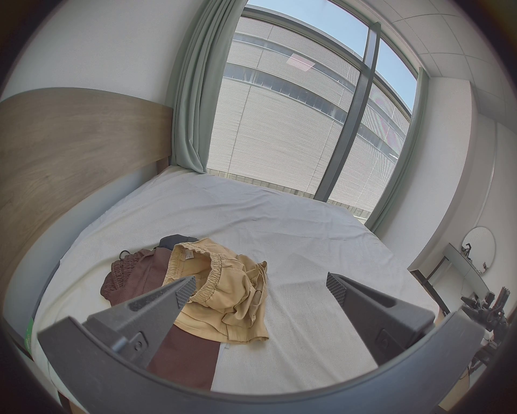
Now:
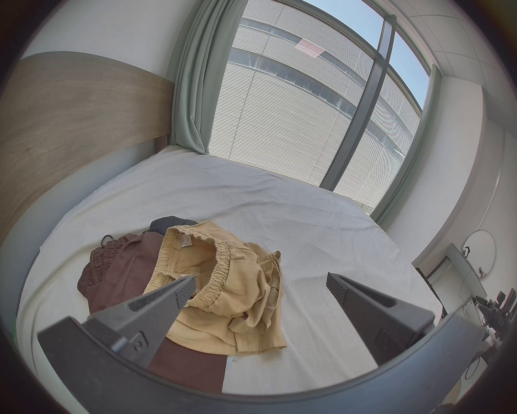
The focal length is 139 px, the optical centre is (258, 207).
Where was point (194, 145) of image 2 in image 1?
[193, 165]
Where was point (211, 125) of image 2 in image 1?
[208, 147]
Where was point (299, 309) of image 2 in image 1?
[282, 309]
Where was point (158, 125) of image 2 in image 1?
[160, 148]
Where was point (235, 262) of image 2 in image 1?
[225, 269]
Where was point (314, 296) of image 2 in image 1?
[297, 299]
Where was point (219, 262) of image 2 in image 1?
[213, 269]
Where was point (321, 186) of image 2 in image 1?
[316, 195]
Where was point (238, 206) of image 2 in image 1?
[233, 223]
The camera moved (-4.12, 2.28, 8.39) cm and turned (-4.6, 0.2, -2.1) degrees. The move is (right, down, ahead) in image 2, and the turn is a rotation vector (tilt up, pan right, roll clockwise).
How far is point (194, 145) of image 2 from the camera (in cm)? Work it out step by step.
In image 1: (193, 165)
Lens distortion: too large to triangulate
Estimated depth: about 92.2 cm
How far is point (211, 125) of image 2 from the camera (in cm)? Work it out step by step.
In image 1: (208, 147)
Lens distortion: too large to triangulate
Estimated depth: about 93.0 cm
